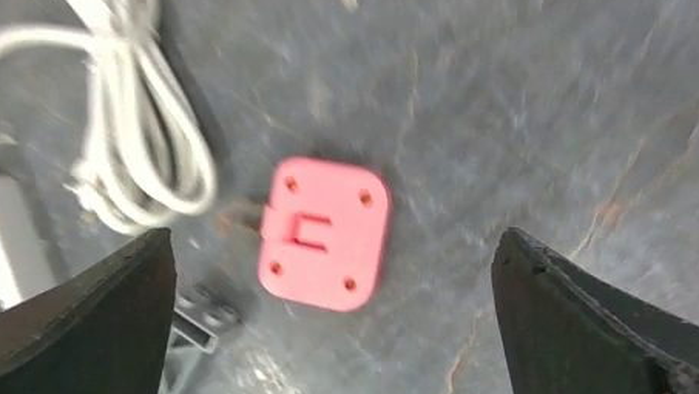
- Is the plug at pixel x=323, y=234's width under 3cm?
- nope
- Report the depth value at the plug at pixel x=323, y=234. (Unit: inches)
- 12.1in
